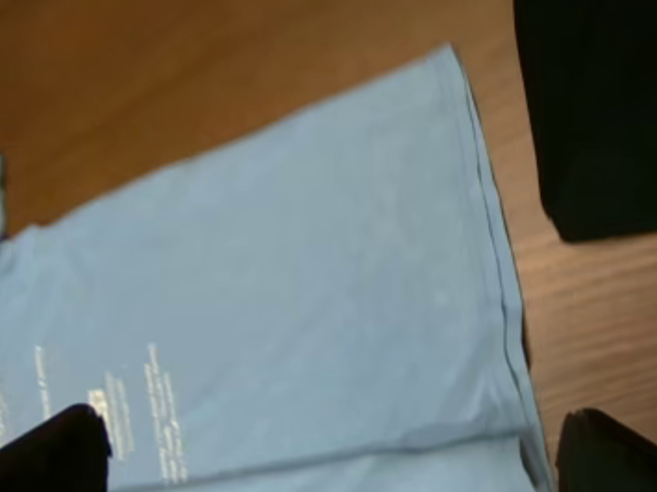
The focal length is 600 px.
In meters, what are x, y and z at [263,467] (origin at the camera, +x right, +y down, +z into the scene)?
(-0.043, 0.148, 0.410)

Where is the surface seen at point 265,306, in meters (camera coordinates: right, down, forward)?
(-0.043, 0.041, 0.416)

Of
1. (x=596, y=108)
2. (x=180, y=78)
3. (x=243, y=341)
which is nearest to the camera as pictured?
(x=596, y=108)

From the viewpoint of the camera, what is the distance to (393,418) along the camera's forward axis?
1.225 feet

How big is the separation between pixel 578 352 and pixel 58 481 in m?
0.304

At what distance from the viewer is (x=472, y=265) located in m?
0.356

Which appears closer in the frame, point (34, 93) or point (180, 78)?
point (180, 78)

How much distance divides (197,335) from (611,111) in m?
0.307

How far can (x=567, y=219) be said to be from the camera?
12.88 inches

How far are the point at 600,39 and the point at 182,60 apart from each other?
0.297 meters

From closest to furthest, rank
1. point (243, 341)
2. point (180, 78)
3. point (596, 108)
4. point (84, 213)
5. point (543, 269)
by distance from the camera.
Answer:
point (596, 108)
point (543, 269)
point (243, 341)
point (180, 78)
point (84, 213)

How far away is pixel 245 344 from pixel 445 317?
0.143 m

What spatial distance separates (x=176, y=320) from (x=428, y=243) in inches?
7.81

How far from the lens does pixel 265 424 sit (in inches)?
16.18

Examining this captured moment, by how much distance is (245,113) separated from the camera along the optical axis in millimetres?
431

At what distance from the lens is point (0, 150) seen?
1.777 feet

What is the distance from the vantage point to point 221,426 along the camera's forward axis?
16.77 inches

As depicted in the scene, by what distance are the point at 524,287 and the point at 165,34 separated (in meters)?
0.330

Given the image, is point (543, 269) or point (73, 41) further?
point (73, 41)

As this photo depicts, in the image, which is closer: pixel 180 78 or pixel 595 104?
pixel 595 104

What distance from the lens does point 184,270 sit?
447 mm

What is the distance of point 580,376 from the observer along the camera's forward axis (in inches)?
12.94

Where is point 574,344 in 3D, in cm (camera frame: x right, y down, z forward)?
(13.5, 5.4, 33.1)
